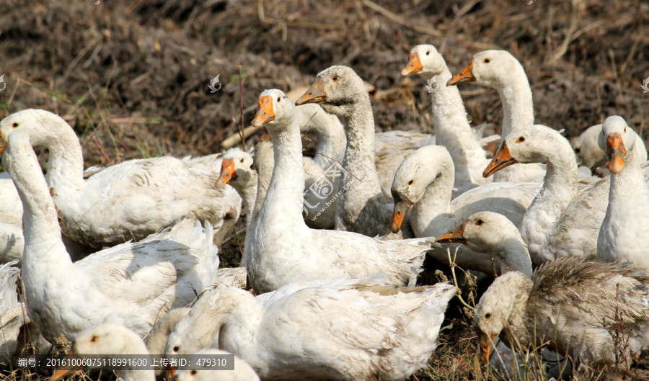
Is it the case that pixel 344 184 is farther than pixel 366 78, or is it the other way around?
pixel 366 78

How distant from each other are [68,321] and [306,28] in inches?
505

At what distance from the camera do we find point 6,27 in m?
21.8

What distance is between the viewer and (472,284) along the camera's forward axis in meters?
9.37

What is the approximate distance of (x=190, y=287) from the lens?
10852 millimetres

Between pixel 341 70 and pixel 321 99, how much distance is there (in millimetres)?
320

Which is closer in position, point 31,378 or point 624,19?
point 31,378

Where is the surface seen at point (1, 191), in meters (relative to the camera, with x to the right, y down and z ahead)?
(-2.96, 0.01, 12.71)

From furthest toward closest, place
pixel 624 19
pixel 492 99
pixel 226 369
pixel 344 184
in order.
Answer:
pixel 624 19, pixel 492 99, pixel 344 184, pixel 226 369

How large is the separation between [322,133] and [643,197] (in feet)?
19.1

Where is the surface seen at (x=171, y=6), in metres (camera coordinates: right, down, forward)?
(-2.59, -3.12, 23.58)

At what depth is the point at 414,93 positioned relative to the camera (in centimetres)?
1892

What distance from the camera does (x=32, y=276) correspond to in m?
9.71

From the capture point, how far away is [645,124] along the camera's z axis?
53.3ft

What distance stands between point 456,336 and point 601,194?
5.38 ft

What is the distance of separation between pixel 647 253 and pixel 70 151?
18.2 feet

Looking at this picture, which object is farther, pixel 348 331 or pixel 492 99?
pixel 492 99

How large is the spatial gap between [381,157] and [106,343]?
6.46m

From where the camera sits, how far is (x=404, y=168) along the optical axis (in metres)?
11.1

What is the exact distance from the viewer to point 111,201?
1255 centimetres

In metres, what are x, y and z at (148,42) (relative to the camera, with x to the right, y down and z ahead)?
(-2.55, -2.15, 20.12)

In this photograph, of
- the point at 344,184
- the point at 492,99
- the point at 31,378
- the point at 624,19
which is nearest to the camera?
the point at 31,378

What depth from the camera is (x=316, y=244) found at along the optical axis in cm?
1007
